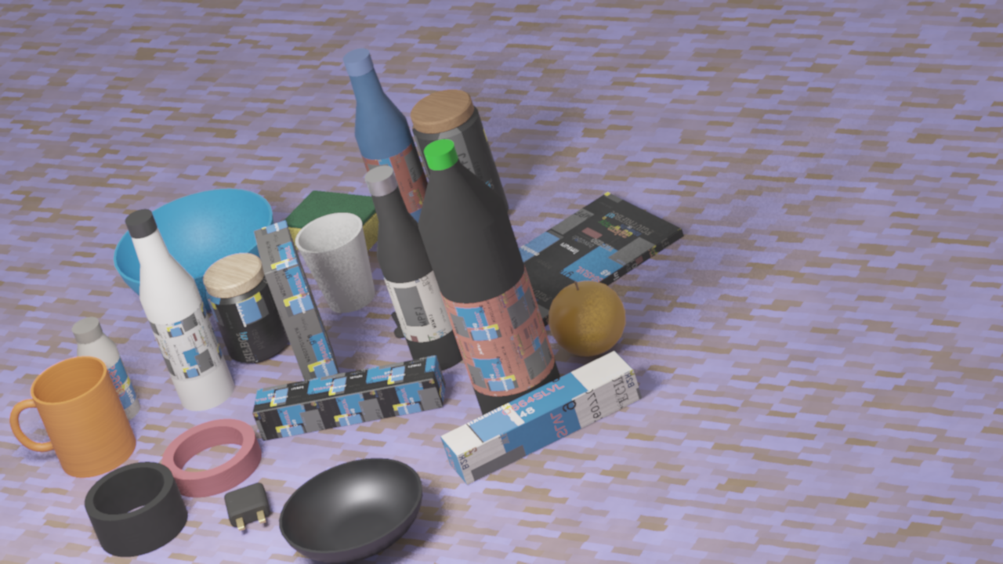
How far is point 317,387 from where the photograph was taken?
3559 mm

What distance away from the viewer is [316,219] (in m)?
3.74

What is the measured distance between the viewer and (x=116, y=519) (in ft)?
11.29

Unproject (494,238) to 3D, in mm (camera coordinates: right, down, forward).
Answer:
(-7, -43, 3362)

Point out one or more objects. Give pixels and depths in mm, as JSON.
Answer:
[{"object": "bottle", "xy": [385, 131], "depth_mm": 3742}, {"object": "mug", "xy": [78, 417], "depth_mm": 3564}]

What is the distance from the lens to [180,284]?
358.3cm

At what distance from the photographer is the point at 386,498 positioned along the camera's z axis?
3.41 metres

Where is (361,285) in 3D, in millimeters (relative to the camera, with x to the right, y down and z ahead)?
(-151, 4, 3722)

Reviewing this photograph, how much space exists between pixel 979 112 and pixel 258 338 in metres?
0.82

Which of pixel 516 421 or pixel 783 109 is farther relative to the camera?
pixel 783 109

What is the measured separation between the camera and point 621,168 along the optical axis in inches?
150.77

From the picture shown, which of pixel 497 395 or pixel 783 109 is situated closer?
pixel 497 395

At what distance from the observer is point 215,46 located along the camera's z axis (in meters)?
4.34

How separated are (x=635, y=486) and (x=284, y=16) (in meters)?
1.23

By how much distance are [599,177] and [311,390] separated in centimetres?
46.7

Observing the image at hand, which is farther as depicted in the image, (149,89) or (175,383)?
(149,89)

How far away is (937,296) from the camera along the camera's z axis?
346.0 centimetres

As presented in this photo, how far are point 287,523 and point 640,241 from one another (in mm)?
540
